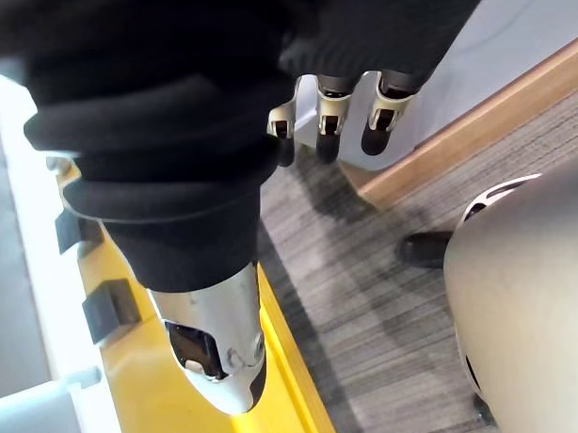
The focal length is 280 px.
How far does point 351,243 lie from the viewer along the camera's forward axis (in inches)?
24.11

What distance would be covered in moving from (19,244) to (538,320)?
119.2 cm

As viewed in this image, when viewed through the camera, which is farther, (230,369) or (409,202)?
(409,202)

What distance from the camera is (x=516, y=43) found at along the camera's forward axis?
279mm

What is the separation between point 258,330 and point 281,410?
42.9 cm

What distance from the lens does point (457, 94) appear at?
12.59 inches

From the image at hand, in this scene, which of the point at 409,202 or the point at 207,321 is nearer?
the point at 207,321

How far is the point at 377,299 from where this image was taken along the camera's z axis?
22.71 inches

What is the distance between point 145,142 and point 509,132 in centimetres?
64.0

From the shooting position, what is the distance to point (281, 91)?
5.6 cm

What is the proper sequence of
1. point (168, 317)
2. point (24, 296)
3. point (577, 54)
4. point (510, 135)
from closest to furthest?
point (168, 317) < point (577, 54) < point (510, 135) < point (24, 296)

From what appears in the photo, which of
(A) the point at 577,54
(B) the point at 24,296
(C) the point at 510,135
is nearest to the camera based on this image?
(A) the point at 577,54

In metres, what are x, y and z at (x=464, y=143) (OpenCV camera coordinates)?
(0.274, -0.114, 0.454)

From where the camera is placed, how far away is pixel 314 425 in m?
0.416

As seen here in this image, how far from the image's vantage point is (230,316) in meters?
0.065

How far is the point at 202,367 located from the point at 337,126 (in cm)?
13.9

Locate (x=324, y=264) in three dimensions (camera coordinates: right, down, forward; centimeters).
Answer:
(7.9, 10.6, 63.5)

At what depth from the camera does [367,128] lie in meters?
0.163

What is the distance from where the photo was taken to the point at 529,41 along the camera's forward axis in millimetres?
290

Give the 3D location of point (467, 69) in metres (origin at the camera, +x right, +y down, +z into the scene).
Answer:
(0.167, -0.138, 0.273)

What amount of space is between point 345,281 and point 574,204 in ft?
1.714

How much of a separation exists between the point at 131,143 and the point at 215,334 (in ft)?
0.146

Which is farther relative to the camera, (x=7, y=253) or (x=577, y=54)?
(x=7, y=253)
